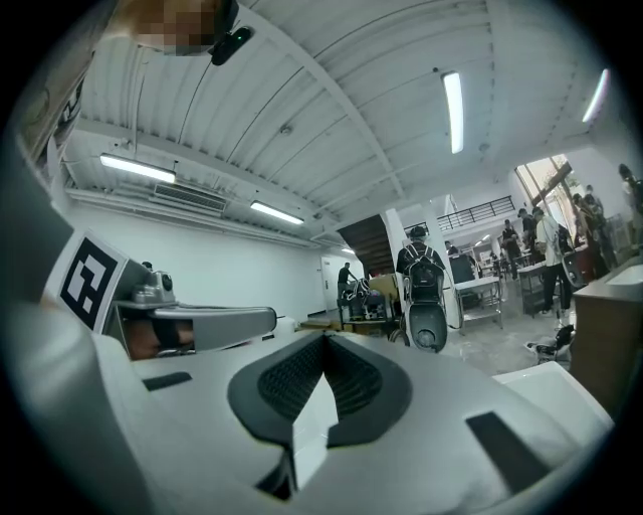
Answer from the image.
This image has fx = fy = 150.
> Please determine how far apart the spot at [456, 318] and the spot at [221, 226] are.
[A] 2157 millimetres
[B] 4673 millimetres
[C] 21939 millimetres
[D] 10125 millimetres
[B] 4673 millimetres
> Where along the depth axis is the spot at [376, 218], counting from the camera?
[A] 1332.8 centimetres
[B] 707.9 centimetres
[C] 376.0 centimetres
[C] 376.0 centimetres
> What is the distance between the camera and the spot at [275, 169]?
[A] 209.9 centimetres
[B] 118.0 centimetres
[A] 209.9 centimetres
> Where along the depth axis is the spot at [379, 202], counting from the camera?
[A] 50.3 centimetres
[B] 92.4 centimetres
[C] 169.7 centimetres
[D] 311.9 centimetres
[D] 311.9 centimetres
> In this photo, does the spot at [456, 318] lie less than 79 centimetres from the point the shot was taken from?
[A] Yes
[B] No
[B] No
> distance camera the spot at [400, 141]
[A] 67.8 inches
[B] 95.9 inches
[A] 67.8 inches
